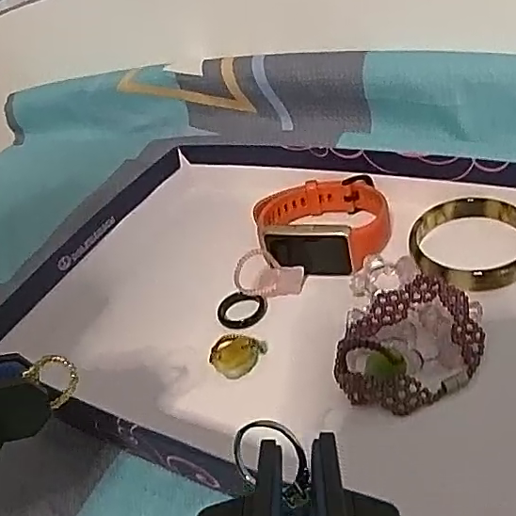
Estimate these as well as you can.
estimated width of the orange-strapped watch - 6.1 centimetres
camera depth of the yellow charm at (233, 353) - 23.3 centimetres
